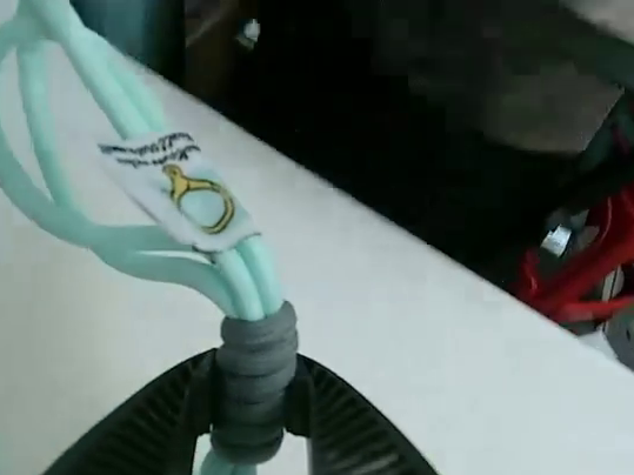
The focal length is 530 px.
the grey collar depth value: 0.12 m.
